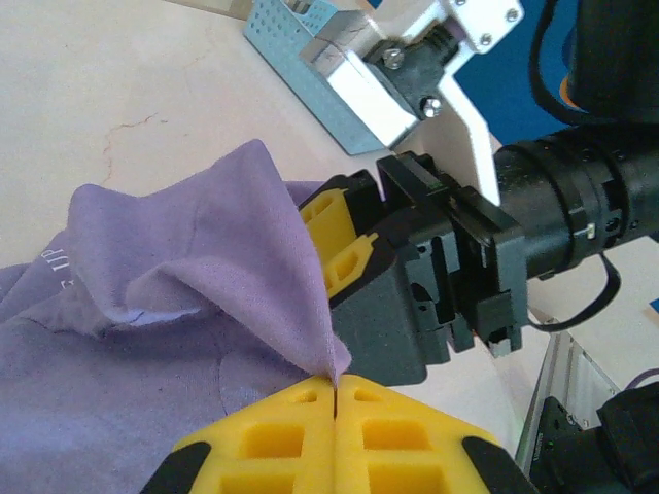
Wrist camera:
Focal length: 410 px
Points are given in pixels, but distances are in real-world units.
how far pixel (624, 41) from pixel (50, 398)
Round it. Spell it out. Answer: twenty-seven centimetres
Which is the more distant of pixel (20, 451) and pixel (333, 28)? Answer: pixel (20, 451)
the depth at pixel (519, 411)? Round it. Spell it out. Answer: forty-six centimetres
